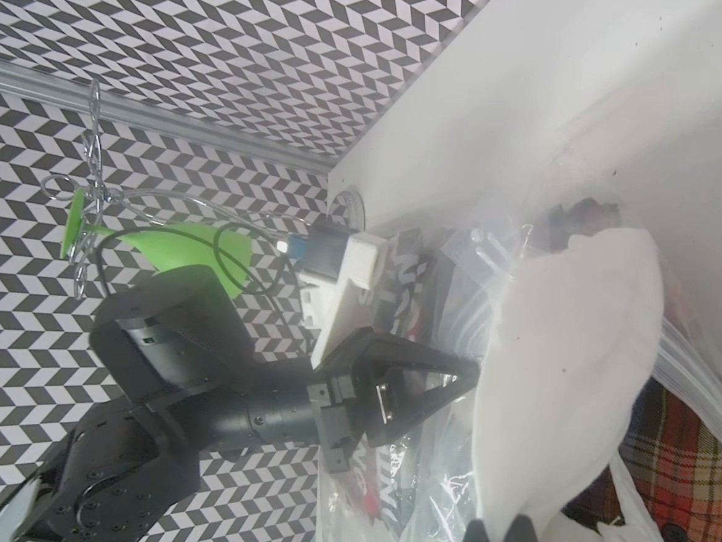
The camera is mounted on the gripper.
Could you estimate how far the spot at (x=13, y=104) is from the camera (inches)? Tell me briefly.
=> The spot at (x=13, y=104) appears at a camera distance of 28 in.
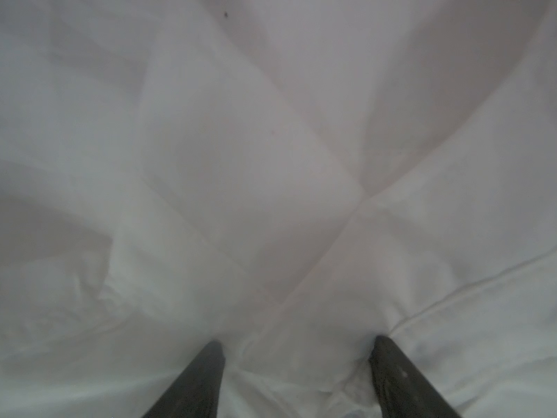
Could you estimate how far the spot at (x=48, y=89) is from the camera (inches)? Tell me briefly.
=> The spot at (x=48, y=89) appears at a camera distance of 3 in.
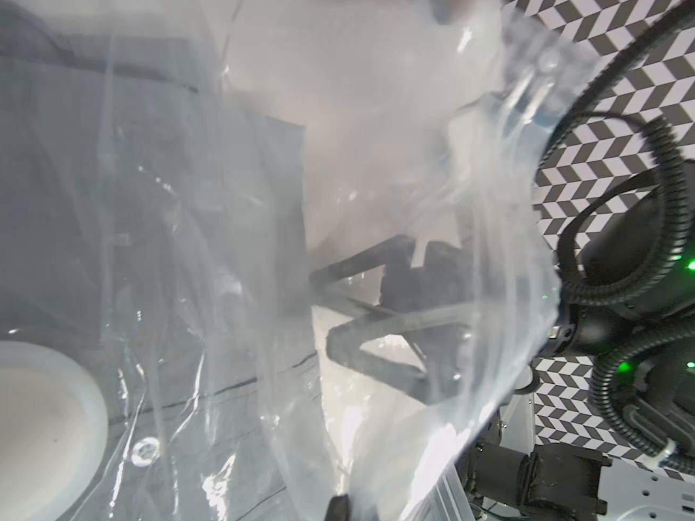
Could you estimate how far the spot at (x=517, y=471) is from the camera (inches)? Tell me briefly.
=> The spot at (x=517, y=471) appears at a camera distance of 16 in.
